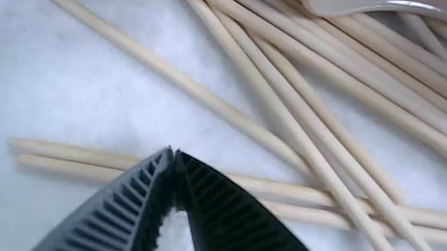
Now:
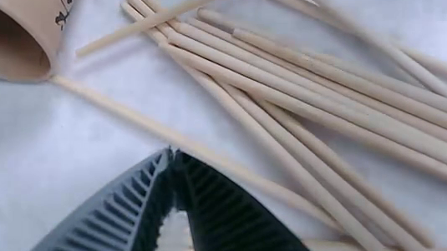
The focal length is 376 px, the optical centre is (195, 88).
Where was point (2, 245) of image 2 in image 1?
out of view
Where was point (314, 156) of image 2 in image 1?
[301, 100]
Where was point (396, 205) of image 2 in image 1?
[372, 159]
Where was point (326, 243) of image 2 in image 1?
[297, 188]
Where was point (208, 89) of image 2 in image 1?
[199, 13]
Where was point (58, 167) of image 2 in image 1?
[17, 74]
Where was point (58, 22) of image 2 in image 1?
moved
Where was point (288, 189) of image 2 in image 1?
[268, 131]
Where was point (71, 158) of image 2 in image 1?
[33, 66]
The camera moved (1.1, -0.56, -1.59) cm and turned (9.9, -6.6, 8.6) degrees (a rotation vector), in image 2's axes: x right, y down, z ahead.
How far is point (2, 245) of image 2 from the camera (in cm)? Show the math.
Same point in image 1: out of view, so can't triangulate
Depth by eye ≈ 16.8 cm
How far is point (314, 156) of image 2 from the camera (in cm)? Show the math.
Same point in image 1: (301, 100)
Lens distortion: small
Without the rotation = (301, 100) rotated by (-9.9, 6.6, -8.6) degrees = (358, 147)
Parallax in x = 358 - 314 = 44 px
Pixels from centre = 358 - 195 = 163 px
Depth = (focal length · move right - pixels from centre · move ahead) / parallax = (376 · 1.1 - 163 · (-1.59)) / 44 = (413.6 - (-259.17)) / 44 = 672.77 / 44 = 15.3 cm
